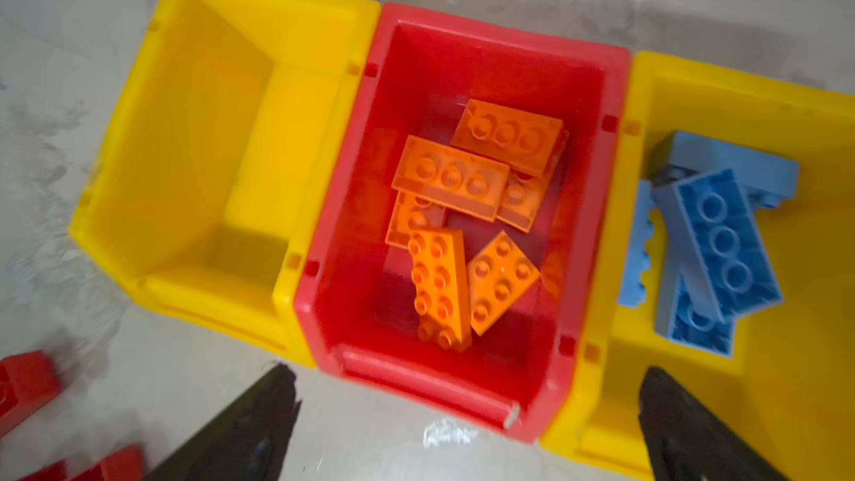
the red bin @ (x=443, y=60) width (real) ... 118 mm
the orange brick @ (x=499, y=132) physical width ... 30 mm
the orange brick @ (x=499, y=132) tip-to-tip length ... 61 mm
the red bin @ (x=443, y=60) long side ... 179 mm
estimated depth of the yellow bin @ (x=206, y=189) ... 228 mm
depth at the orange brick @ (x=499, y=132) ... 213 mm
